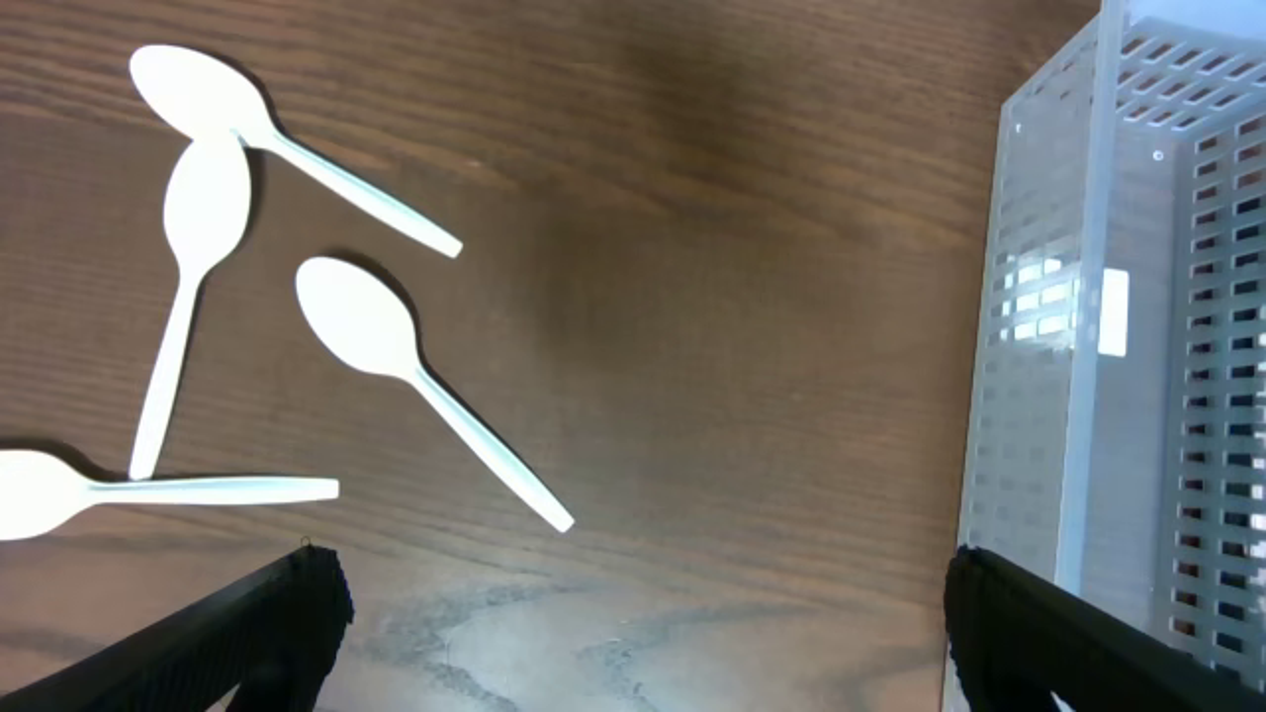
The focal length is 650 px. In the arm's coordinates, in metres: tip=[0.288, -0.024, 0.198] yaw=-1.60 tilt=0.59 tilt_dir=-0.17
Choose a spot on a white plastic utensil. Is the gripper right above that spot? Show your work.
White plastic utensil: pixel (50, 493)
Going straight down, the gripper lands at: (593, 486)
Offset right in the picture ≈ -0.237 m
Offset up in the picture ≈ -0.005 m
Picture right, in the arm's axes = (cos(yaw), sin(yaw)) = (cos(-1.60), sin(-1.60)) = (-0.029, -1.000)
Picture up, in the arm's axes = (-sin(yaw), cos(yaw)) = (1.000, -0.029)
Move = offset right × picture right + offset up × picture up = -0.237 × (-0.029, -1.000) + (-0.005) × (1.000, -0.029) = (0.002, 0.237) m
New position = tip + move = (0.288, -0.024) + (0.002, 0.237) = (0.290, 0.213) m
Distance to move = √(0.002² + 0.237²) = 0.237 m
Lined up (within 0.02 m)? 0.237 ≥ 0.02, so no
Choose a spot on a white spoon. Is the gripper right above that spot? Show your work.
White spoon: pixel (353, 309)
Going straight down, the gripper lands at: (593, 486)
Offset right in the picture ≈ -0.112 m
Offset up in the picture ≈ 0.080 m
Picture right, in the arm's axes = (cos(yaw), sin(yaw)) = (cos(-1.60), sin(-1.60)) = (-0.029, -1.000)
Picture up, in the arm's axes = (-sin(yaw), cos(yaw)) = (1.000, -0.029)
Move = offset right × picture right + offset up × picture up = -0.112 × (-0.029, -1.000) + 0.080 × (1.000, -0.029) = (0.083, 0.110) m
New position = tip + move = (0.288, -0.024) + (0.083, 0.110) = (0.371, 0.086) m
Distance to move = √(0.083² + 0.110²) = 0.138 m
Lined up (within 0.02 m)? 0.138 ≥ 0.02, so no
